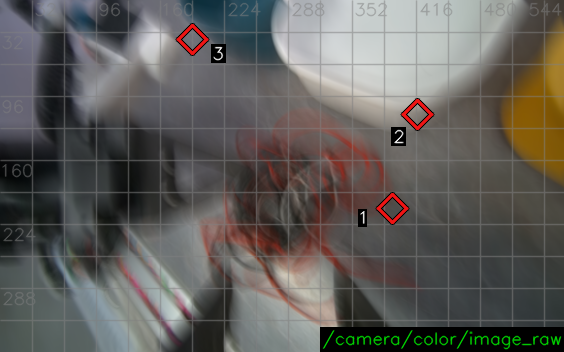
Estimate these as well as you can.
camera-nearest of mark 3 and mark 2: Mark 2
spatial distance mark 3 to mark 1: 38 cm
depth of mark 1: 18 cm
